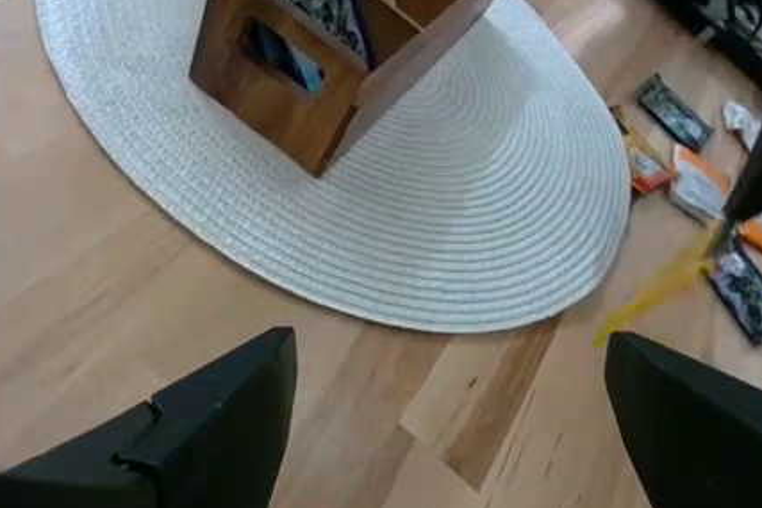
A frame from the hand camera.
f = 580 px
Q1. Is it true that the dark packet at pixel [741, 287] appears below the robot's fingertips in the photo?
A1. no

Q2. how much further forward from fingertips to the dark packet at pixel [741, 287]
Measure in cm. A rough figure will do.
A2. 28

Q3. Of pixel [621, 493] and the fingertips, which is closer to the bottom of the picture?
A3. pixel [621, 493]

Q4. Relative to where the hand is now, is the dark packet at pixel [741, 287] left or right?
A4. right

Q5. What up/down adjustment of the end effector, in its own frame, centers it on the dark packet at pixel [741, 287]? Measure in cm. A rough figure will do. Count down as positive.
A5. 10

